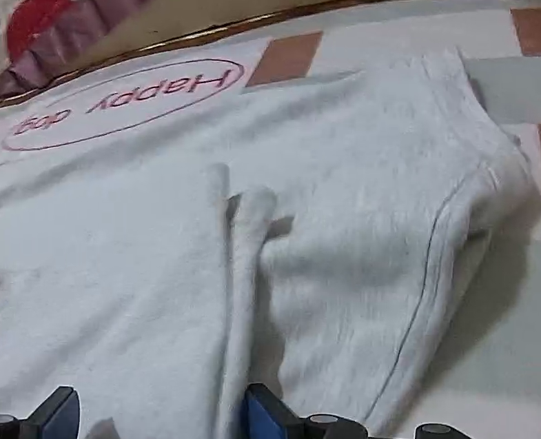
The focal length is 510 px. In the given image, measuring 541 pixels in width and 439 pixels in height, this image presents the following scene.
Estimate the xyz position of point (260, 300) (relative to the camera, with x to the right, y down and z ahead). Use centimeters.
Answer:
(-0.3, 2.4, 15.2)

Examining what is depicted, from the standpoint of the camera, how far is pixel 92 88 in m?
0.443

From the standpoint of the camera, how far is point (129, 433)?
0.130m

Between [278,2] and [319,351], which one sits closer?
[319,351]

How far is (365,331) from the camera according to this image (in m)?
0.139

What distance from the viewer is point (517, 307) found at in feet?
0.472

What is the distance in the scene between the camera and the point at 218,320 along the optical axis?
0.145m

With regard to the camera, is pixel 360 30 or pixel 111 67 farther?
pixel 111 67

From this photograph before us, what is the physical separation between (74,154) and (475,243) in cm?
26.0

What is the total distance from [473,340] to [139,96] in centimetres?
31.4

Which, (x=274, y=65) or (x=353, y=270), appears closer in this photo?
(x=353, y=270)

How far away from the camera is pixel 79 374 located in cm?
15.3

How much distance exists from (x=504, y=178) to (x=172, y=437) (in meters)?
0.138

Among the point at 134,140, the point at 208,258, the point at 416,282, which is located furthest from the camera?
the point at 134,140

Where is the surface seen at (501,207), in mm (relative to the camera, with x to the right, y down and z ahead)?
(80, -6, 164)

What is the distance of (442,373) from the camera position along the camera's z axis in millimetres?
137

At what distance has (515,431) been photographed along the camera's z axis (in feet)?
0.387

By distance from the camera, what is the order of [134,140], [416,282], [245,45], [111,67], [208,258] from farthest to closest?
[111,67] → [245,45] → [134,140] → [208,258] → [416,282]

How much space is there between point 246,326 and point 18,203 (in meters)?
0.252

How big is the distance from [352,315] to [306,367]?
0.065ft

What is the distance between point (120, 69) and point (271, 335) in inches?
14.61

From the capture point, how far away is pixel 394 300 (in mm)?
140

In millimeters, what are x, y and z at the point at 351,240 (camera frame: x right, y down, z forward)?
(24, 6, 149)
